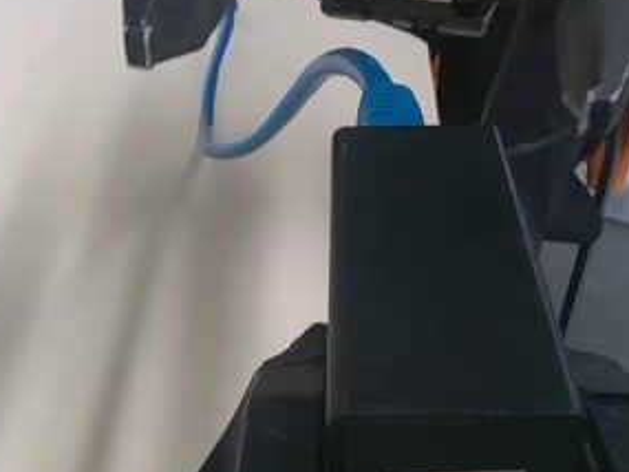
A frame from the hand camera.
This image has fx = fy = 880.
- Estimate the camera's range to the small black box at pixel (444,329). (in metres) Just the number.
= 0.074
